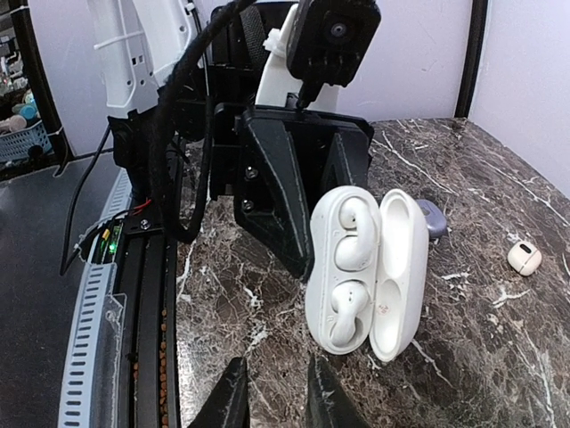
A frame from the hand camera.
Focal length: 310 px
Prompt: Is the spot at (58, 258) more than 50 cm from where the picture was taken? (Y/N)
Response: N

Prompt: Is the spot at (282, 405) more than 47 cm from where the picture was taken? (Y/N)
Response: N

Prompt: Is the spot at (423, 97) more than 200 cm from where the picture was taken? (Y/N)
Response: N

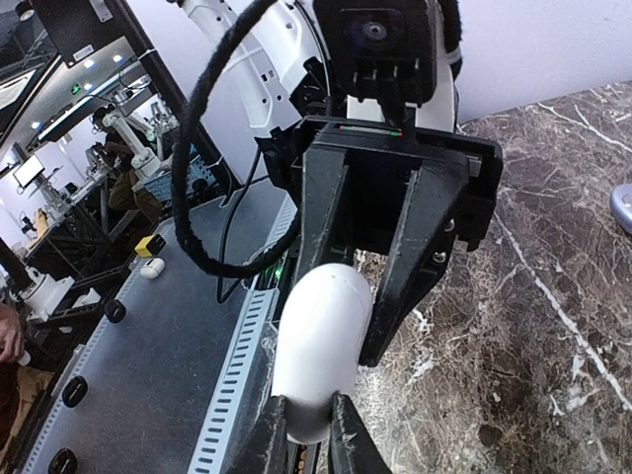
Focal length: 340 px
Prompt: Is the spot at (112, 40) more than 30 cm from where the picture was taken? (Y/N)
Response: Y

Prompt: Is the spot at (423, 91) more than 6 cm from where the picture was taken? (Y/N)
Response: Y

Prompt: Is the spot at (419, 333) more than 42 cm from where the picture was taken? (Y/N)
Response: N

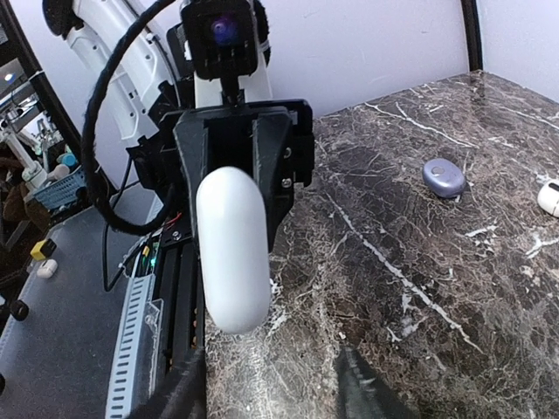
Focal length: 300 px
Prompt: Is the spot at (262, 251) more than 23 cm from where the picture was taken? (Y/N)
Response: N

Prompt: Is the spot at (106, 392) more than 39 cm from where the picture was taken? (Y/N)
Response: N

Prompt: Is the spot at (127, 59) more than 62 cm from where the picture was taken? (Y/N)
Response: N

